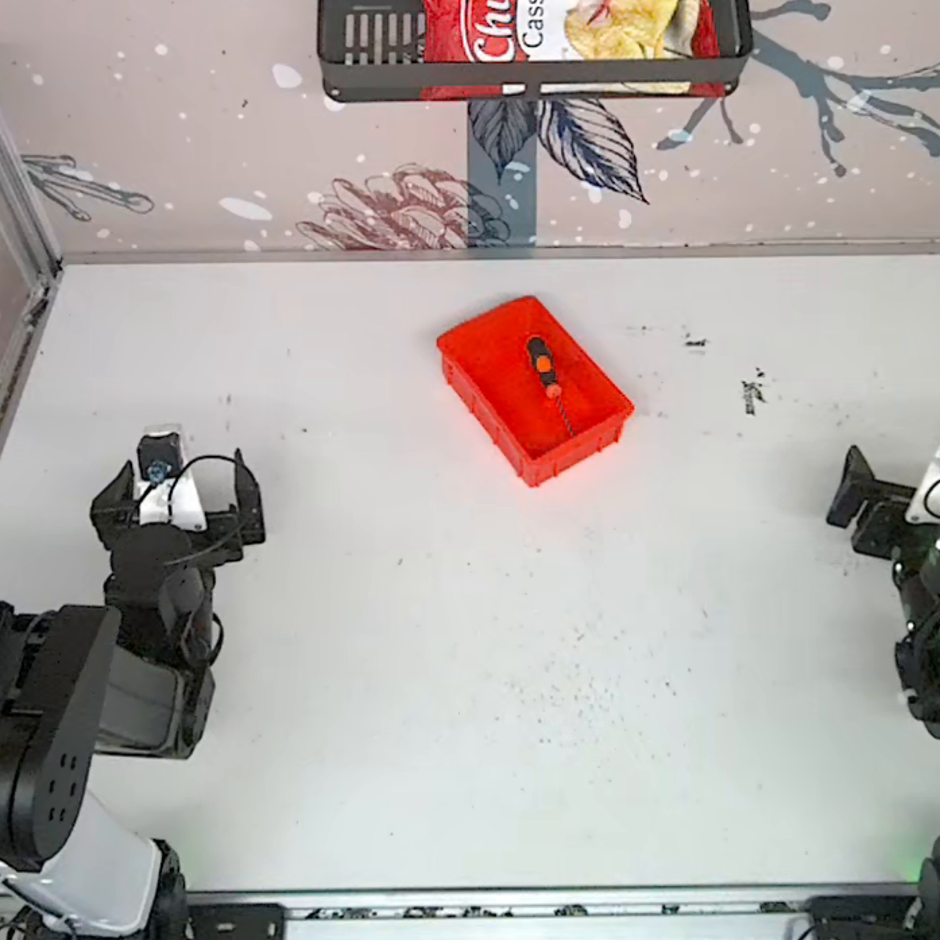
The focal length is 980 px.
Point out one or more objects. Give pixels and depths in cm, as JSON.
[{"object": "orange black handled screwdriver", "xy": [541, 356], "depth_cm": 109.8}, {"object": "red plastic bin", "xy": [488, 366], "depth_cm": 108.8}]
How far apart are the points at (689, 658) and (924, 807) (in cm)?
21.9
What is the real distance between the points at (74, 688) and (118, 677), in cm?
10.5
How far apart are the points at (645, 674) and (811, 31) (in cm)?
68.3
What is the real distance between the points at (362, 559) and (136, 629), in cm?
29.6
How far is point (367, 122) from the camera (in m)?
1.14
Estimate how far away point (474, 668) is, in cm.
90.0
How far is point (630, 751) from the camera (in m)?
0.85
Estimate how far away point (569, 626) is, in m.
0.92
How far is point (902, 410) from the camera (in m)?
1.08
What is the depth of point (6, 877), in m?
0.51
